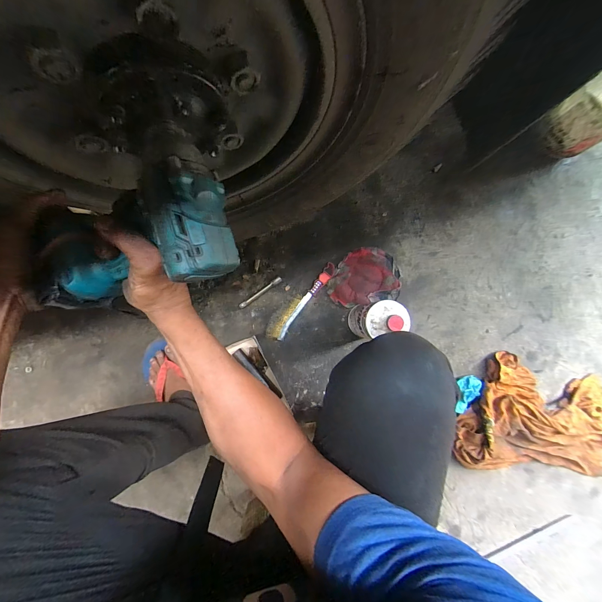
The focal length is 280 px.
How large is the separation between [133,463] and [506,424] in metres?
0.774

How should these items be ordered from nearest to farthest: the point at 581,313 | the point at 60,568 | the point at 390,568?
the point at 390,568 < the point at 60,568 < the point at 581,313

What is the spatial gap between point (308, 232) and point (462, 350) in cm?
50.0

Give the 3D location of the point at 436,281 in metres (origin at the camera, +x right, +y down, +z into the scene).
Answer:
(0.353, -0.050, 0.724)

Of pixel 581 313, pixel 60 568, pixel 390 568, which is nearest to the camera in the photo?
pixel 390 568

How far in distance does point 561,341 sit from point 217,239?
896mm

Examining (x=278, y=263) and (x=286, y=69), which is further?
(x=278, y=263)

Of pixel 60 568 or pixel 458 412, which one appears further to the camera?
pixel 458 412

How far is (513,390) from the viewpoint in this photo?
69.0cm

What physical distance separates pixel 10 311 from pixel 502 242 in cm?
95.7

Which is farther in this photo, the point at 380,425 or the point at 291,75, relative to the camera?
the point at 291,75

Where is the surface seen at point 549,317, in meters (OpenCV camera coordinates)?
(0.646, 0.044, 0.722)

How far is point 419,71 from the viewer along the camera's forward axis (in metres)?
0.278

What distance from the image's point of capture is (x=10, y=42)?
0.210 metres

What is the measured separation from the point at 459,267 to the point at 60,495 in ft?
2.780

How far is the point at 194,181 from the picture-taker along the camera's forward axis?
0.225m

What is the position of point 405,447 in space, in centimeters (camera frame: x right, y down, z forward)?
(9.9, 13.8, 26.2)

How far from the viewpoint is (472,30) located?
0.800ft

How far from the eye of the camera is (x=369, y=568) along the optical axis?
217 mm

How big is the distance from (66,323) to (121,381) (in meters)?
0.189

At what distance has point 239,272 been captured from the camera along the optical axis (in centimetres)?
69.7

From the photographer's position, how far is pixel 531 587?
696 millimetres

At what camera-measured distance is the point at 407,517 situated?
0.250 meters
